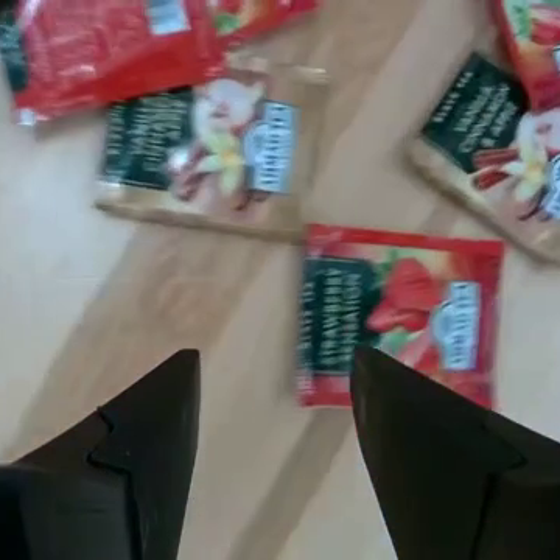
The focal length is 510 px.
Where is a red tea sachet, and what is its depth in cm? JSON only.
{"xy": [402, 288], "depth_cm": 18.6}
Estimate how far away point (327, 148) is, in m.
0.189
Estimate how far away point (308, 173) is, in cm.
18.6
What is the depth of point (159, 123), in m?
0.179
